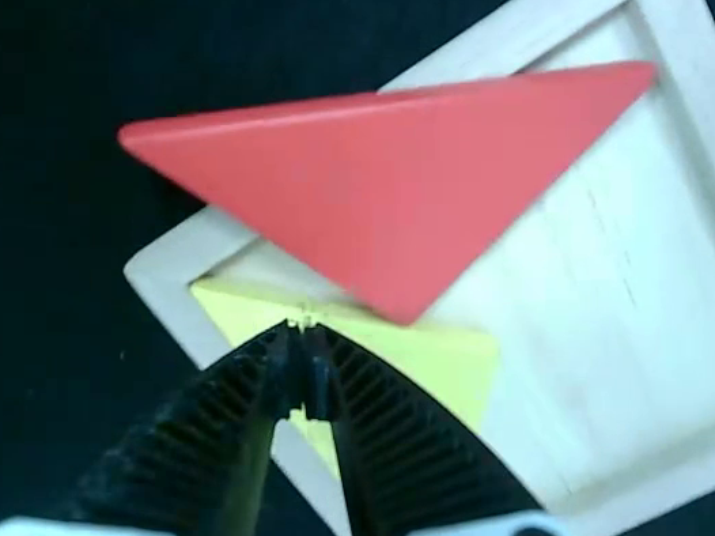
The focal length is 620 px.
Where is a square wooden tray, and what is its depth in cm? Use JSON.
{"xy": [623, 270], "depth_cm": 13.8}
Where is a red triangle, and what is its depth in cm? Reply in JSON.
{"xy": [378, 181], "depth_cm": 11.7}
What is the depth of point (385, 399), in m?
0.104
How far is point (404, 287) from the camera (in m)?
0.127
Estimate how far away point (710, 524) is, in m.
0.164
